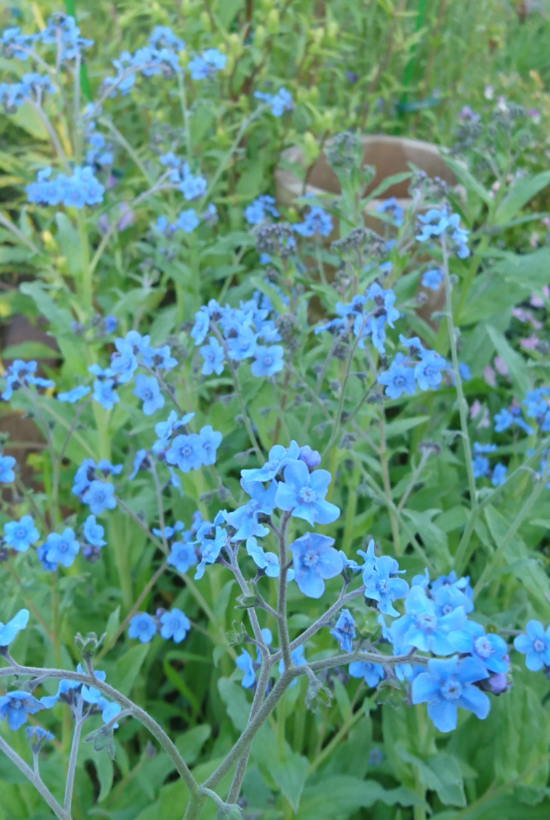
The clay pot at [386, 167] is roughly 161 mm across.
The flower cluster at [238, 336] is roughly 46 mm across.
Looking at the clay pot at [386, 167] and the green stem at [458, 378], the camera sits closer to the green stem.
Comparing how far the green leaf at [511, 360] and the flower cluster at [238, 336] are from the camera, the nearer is the flower cluster.
